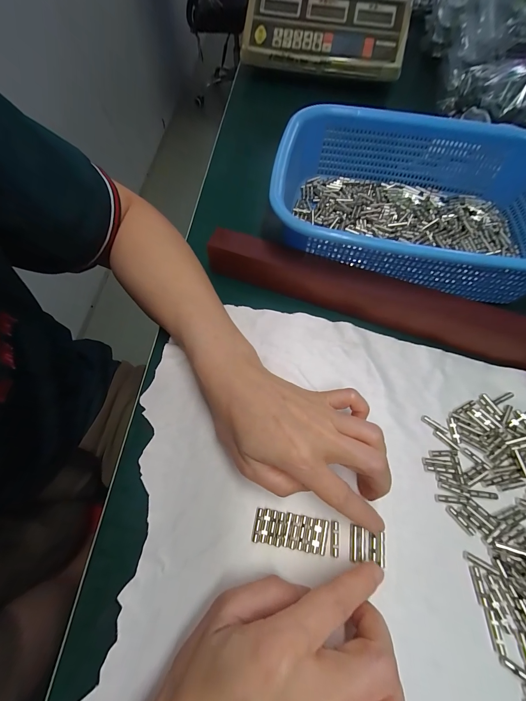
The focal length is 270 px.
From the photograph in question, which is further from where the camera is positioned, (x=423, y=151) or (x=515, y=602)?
(x=423, y=151)

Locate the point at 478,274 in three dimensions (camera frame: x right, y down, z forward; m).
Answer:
(0.185, -0.065, 0.234)

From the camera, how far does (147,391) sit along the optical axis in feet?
0.751

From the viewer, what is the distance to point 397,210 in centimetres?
31.5

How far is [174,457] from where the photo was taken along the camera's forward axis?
0.677 feet

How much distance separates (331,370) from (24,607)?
0.307 metres

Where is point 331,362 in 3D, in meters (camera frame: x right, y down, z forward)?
(0.061, 0.011, 0.245)

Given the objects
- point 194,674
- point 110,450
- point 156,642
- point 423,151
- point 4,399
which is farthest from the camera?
point 110,450

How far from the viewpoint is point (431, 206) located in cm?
32.8

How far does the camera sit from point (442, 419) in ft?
0.735

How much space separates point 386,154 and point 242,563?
0.434m

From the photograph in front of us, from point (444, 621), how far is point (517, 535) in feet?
0.250

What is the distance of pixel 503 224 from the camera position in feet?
1.033

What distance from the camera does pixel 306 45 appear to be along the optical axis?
432mm

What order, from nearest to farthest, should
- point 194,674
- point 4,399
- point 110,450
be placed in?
point 194,674 < point 4,399 < point 110,450

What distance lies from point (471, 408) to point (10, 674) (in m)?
0.366

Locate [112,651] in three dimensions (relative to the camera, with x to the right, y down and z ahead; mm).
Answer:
(-87, 175, 159)

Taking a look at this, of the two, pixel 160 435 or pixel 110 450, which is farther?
pixel 110 450

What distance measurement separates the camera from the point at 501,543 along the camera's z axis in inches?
7.28

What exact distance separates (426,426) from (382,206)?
24.8 centimetres

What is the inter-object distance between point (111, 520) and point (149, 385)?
9.8 cm

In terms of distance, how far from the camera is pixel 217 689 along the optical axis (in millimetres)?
124
